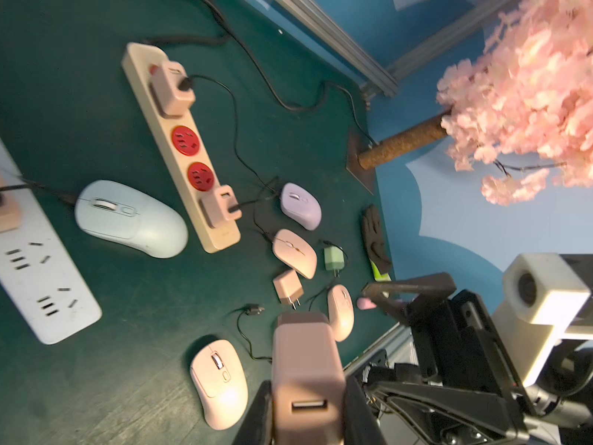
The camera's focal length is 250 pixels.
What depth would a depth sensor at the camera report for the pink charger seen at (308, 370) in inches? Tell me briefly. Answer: The depth is 2.8 inches.
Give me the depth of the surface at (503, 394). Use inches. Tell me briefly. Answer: Close to 6.1 inches.
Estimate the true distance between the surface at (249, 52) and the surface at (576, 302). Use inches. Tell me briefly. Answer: Roughly 21.2 inches.
